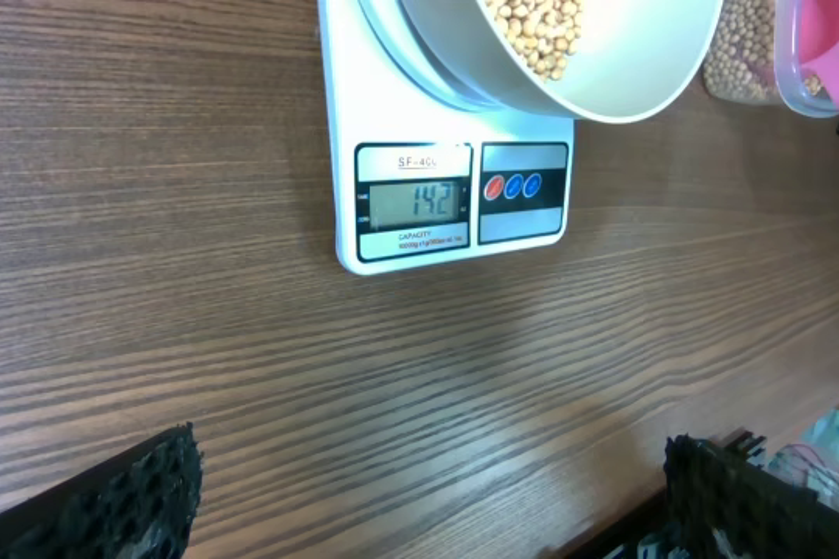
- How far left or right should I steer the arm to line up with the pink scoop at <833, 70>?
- right: 264 mm
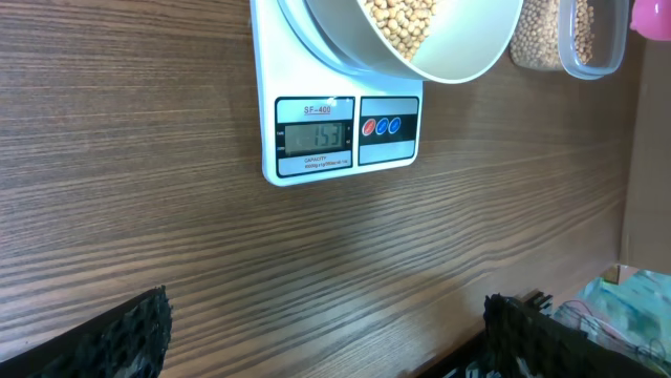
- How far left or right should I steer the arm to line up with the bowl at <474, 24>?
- right: 100 mm
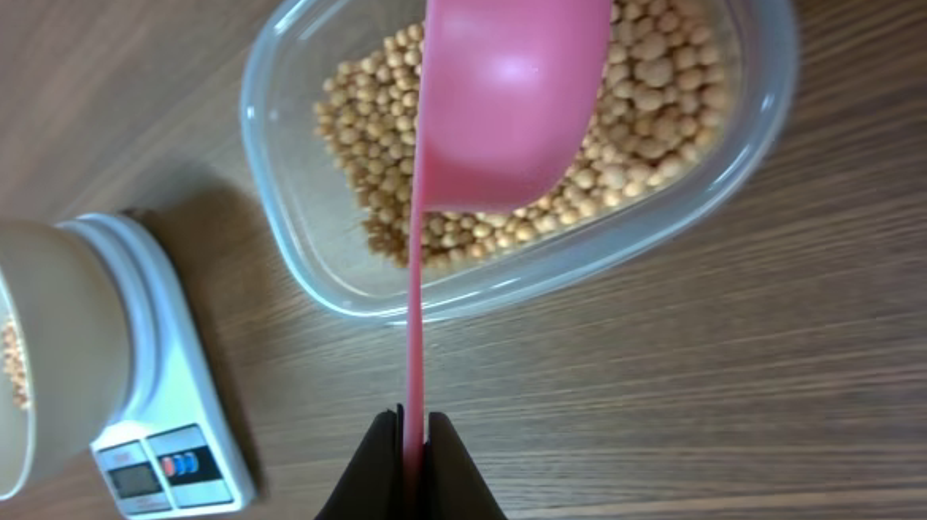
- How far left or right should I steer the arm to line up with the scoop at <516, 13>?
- right: 18 mm
